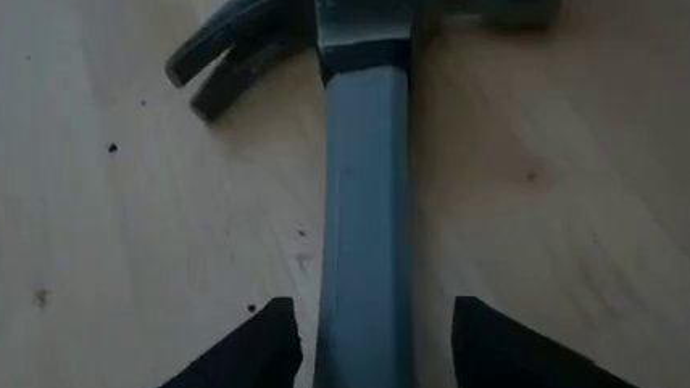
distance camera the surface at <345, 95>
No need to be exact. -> The surface at <345, 95> has a depth from the camera of 132 mm.
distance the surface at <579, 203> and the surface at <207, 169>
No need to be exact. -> Going straight from the surface at <579, 203> to the surface at <207, 169> covers 100 mm.
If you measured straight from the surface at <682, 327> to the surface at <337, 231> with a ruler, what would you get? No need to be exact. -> The direct distance between the surface at <682, 327> and the surface at <337, 231> works out to 76 mm.
